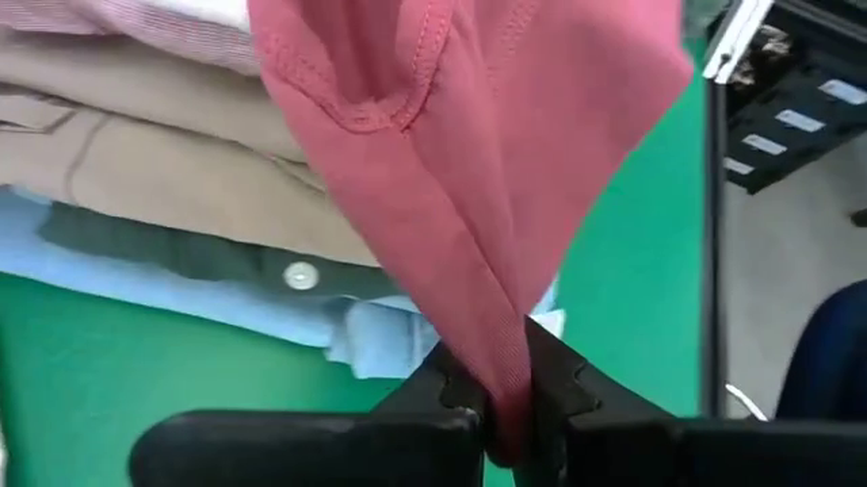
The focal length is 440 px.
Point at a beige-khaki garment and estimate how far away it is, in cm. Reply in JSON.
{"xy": [152, 173], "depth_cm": 14.8}
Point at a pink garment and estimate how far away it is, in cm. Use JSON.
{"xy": [470, 107], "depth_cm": 6.9}
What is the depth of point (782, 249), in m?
1.41
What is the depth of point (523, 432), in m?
0.07
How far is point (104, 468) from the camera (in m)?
0.17
